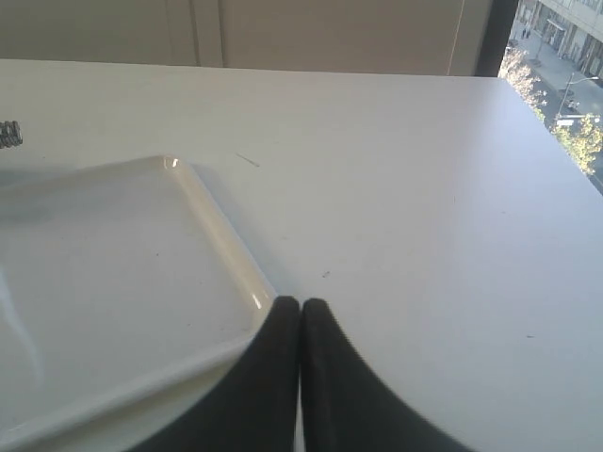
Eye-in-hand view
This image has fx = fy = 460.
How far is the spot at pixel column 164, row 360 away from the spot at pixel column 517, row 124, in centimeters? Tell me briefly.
Straight line: 47.6 cm.
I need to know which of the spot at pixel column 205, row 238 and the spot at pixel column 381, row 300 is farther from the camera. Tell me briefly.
The spot at pixel column 205, row 238 lies farther out.
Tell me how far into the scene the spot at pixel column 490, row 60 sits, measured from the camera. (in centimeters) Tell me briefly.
It's about 97.7 cm away.
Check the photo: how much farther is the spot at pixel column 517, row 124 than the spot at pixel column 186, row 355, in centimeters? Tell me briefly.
Depth difference is 26.0 cm.
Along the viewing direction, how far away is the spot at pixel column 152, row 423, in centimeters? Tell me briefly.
Depth: 26.6 cm.
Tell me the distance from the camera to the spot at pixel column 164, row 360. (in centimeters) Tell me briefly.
Close to 29.7 cm.
